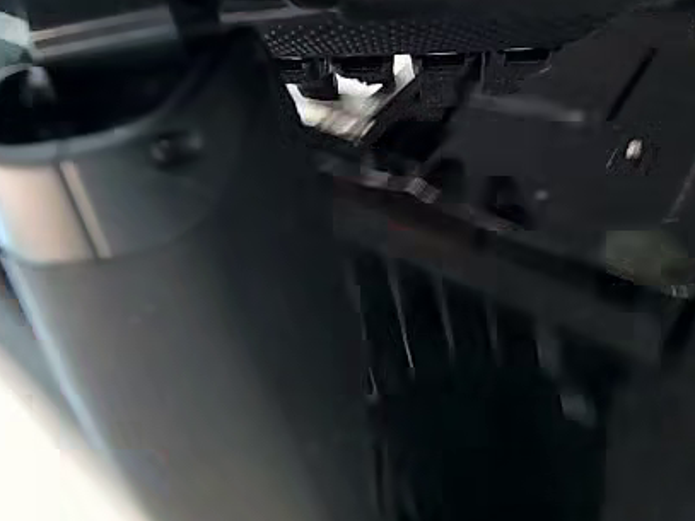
Checking: how far is point x=357, y=429 from my camera right now, in metres? Format: JSON
Answer:
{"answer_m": 0.071}
Checking: how far is point x=342, y=204 from my camera right now, in metres? Format: JSON
Answer:
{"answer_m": 0.159}
Checking: how far is point x=641, y=494 from my camera right now, in metres? Format: JSON
Answer:
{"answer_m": 0.108}
Checking: how far is point x=108, y=140 from my camera right now, in metres? Format: JSON
Answer:
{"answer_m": 0.045}
Checking: how far is point x=197, y=28 from my camera right now, in metres? Format: JSON
Answer:
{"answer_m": 0.050}
Checking: how far is point x=439, y=356 from my camera right now, in metres? Format: JSON
Answer:
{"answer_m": 0.129}
